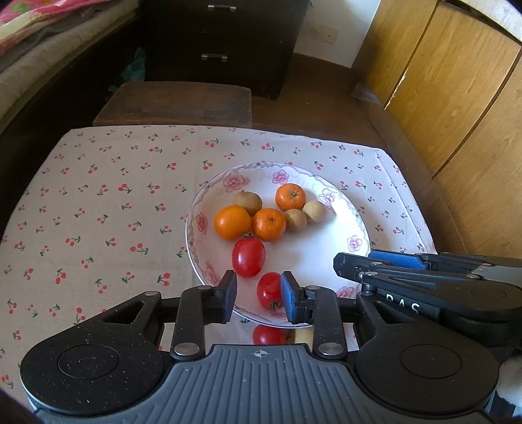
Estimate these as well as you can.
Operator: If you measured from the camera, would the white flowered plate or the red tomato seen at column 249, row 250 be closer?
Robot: The red tomato
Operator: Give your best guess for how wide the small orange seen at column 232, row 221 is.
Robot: 0.035 m
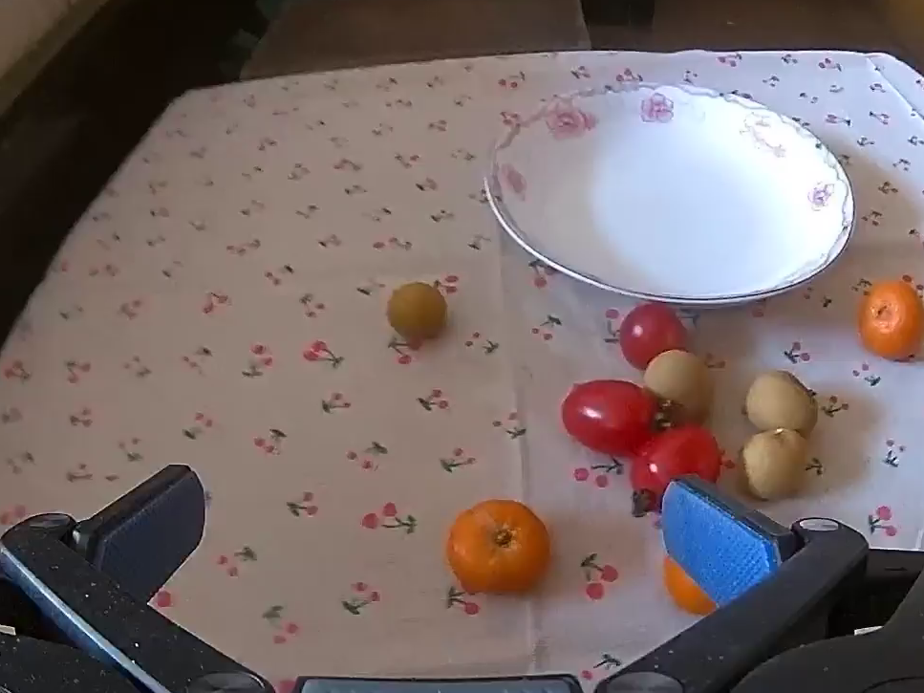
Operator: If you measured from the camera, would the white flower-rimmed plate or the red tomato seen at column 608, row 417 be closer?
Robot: The red tomato
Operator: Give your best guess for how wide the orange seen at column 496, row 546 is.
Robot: 0.034 m
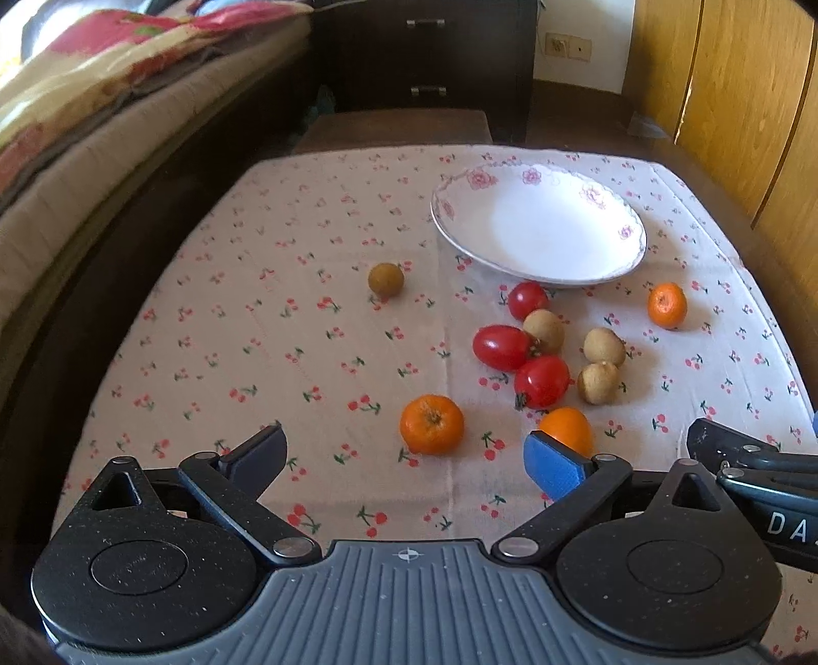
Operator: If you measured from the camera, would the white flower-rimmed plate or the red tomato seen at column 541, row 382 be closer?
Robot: The red tomato
